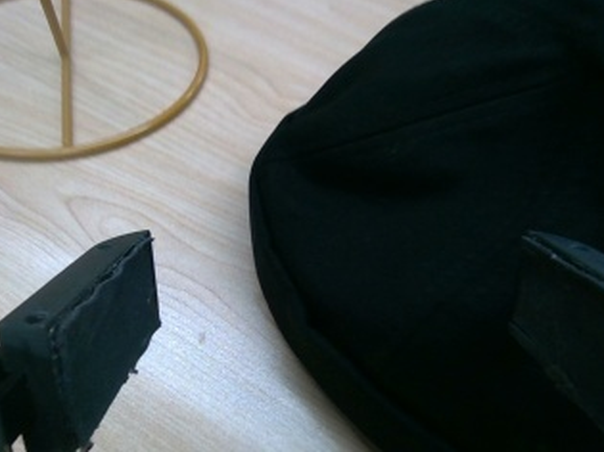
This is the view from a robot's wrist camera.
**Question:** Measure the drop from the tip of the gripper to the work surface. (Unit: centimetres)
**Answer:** 7 centimeters.

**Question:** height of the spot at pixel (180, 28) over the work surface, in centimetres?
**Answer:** 0 centimeters.

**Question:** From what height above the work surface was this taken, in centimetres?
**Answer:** 16 centimeters.

